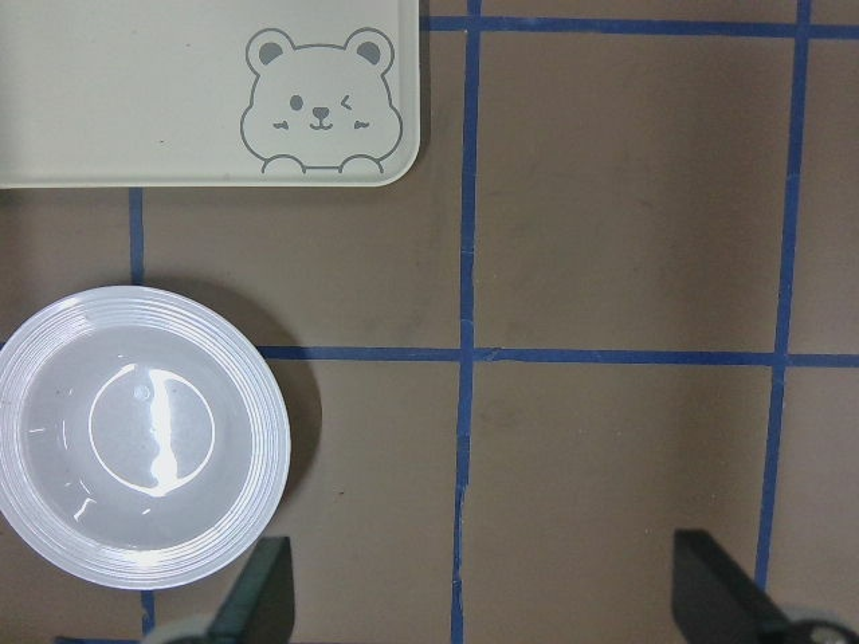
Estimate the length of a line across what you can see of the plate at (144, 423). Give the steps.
True span ≈ 22.5 cm
Edges: (144, 289), (144, 588)
Apparent span = 588 - 289 = 299 px
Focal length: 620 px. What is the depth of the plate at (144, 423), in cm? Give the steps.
Distance from the camera = focal length * true span / apparent span = 620 * 22.5 / 299 = 46.7 cm
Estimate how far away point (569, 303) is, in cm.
46.9
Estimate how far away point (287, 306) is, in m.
0.468
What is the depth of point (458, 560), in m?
0.493
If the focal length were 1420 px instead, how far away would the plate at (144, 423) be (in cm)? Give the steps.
Distance from the camera = focal length * true span / apparent span = 1420 * 22.5 / 299 = 106.9 cm
